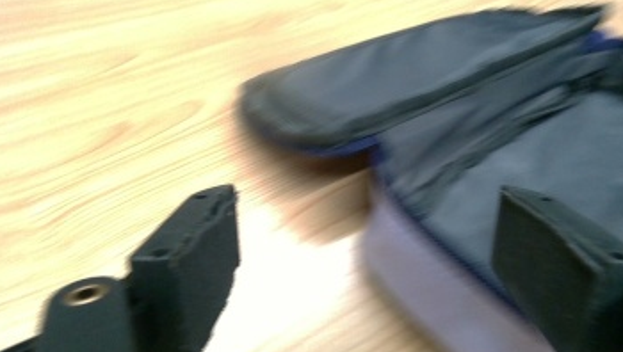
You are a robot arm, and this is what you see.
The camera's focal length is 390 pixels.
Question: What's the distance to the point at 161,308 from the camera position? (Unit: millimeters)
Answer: From where the picture was taken, the point at 161,308 is about 68 millimeters away.

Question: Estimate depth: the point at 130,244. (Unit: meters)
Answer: Along the camera's viewing axis, the point at 130,244 is 0.167 meters out.

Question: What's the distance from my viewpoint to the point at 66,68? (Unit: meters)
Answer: Relative to the camera, the point at 66,68 sits at a depth of 0.245 meters.

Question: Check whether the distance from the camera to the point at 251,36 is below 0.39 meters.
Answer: yes

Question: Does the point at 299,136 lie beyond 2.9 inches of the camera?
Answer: yes

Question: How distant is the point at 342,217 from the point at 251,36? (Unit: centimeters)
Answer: The point at 251,36 and the point at 342,217 sit about 16.6 centimeters from each other.

